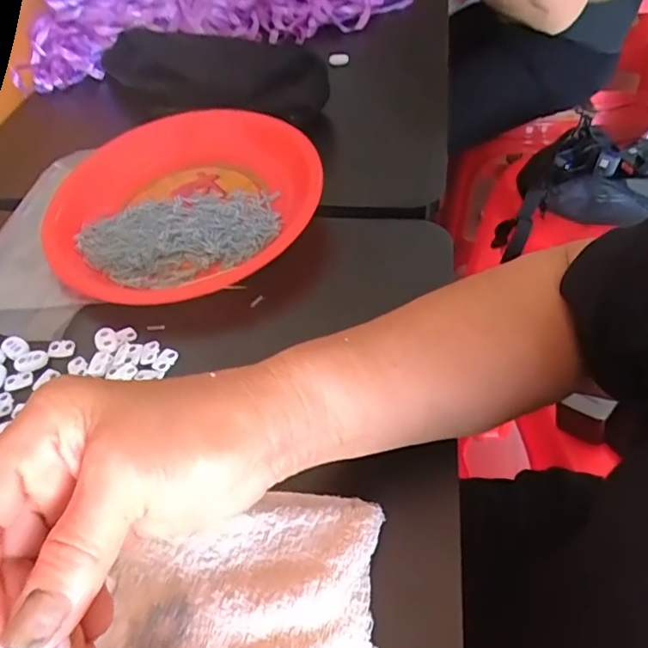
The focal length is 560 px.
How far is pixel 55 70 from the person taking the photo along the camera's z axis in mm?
661

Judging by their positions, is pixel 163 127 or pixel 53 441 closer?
pixel 53 441

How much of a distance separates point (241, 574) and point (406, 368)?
0.129 m

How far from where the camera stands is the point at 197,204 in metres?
0.474

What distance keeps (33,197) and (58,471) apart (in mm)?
395

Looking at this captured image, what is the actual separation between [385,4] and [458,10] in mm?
383

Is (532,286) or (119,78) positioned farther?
(119,78)

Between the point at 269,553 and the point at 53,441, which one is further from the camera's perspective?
the point at 269,553

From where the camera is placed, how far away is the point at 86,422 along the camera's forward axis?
199 mm

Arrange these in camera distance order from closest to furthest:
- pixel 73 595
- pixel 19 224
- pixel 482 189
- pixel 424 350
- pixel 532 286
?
pixel 73 595
pixel 424 350
pixel 532 286
pixel 19 224
pixel 482 189

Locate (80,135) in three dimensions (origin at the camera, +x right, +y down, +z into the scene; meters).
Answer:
(-0.298, -0.231, 0.687)

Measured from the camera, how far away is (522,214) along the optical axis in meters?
0.832

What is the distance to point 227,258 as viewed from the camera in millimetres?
436

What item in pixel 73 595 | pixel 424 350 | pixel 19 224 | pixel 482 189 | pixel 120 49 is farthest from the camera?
pixel 482 189

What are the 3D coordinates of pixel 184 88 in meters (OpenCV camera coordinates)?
(-0.151, -0.255, 0.609)

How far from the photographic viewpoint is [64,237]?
0.450m

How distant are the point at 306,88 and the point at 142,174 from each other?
0.627ft

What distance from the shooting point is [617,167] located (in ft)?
2.821

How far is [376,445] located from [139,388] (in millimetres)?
122

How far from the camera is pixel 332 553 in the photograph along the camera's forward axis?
0.267m

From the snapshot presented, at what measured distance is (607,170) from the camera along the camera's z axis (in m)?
0.872

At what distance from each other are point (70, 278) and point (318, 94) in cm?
31.4

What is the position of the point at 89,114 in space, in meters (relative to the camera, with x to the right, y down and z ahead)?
(-0.285, -0.254, 0.683)
